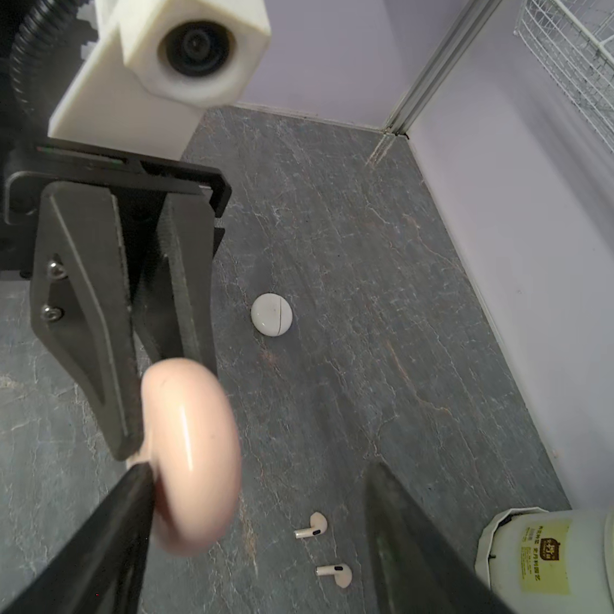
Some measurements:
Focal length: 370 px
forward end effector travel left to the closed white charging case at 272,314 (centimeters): 30.1
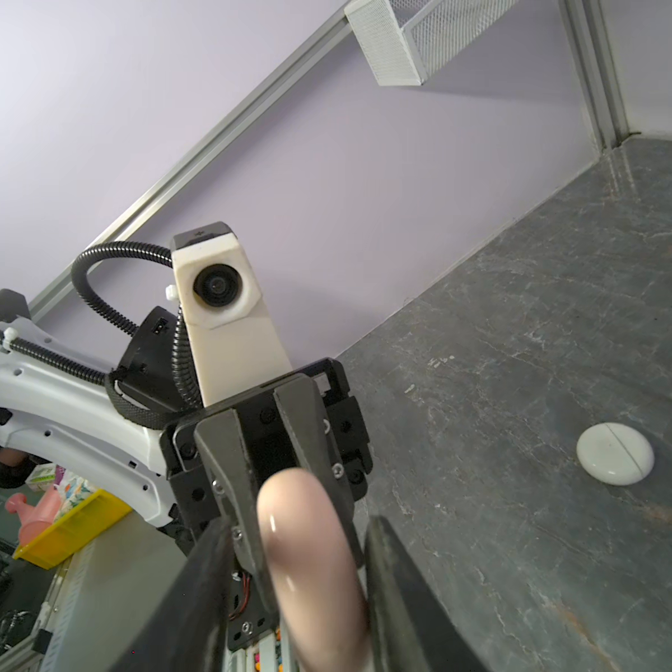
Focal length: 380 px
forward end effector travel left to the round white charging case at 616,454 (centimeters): 16.5
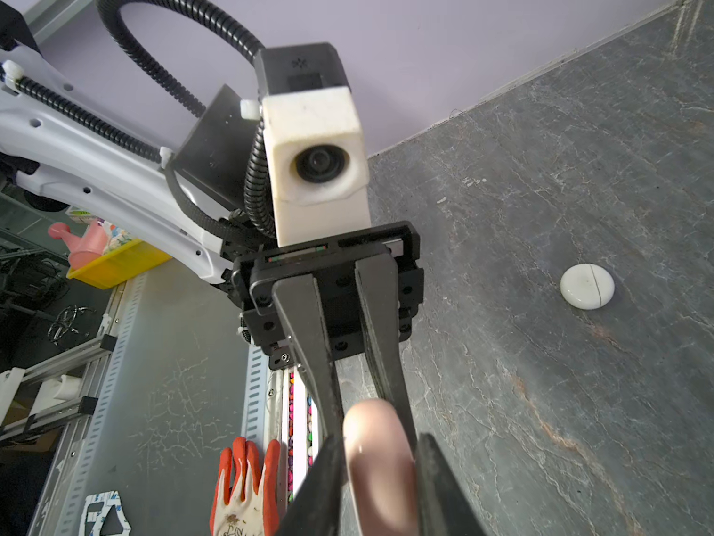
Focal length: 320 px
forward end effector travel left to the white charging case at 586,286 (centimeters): 23.7
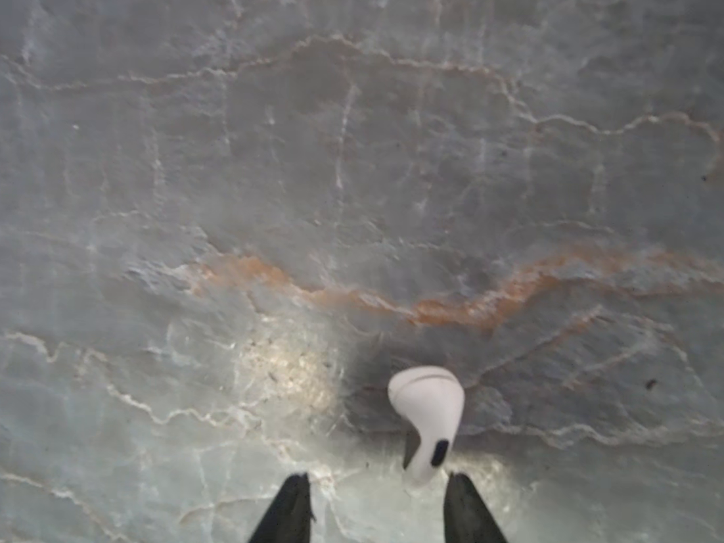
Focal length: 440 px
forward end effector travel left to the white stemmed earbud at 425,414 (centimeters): 1.7
